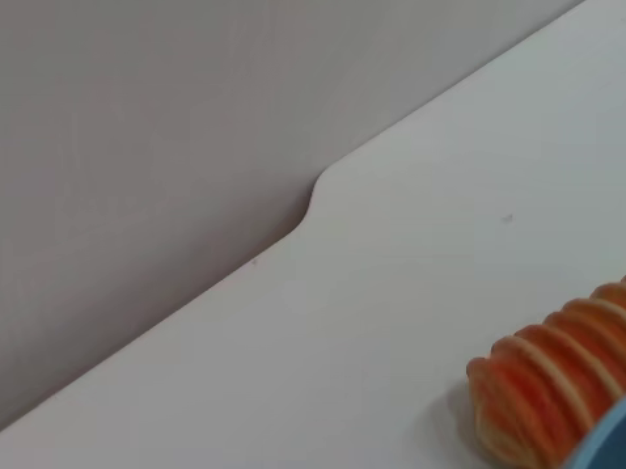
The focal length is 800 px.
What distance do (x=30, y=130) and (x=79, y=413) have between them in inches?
4.72

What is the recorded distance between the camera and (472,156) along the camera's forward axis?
48.3cm

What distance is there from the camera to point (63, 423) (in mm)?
331

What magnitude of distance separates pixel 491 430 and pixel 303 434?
0.08 metres

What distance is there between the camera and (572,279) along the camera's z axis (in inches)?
15.87

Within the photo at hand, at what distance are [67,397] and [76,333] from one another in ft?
0.12

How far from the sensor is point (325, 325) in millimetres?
376

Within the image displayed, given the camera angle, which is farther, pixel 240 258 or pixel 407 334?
pixel 240 258

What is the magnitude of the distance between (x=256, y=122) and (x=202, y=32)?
6.7 centimetres

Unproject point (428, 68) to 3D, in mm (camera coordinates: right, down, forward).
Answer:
(73, -105, 511)

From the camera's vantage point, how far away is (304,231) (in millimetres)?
428

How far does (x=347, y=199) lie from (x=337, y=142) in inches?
1.54

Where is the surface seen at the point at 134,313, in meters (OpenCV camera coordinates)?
(-0.089, 0.040, 0.395)

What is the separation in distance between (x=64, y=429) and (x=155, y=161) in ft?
0.40

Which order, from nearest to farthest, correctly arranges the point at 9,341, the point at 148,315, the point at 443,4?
the point at 9,341, the point at 148,315, the point at 443,4

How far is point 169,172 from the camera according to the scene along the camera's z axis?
0.37 metres

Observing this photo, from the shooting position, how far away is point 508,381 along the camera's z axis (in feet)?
1.01

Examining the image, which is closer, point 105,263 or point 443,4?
point 105,263

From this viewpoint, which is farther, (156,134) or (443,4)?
(443,4)

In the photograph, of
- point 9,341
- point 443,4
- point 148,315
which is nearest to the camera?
point 9,341

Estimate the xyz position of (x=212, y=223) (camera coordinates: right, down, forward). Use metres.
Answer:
(-0.052, -0.006, 0.411)

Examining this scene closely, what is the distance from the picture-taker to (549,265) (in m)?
0.41

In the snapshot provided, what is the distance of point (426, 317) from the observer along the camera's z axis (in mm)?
381
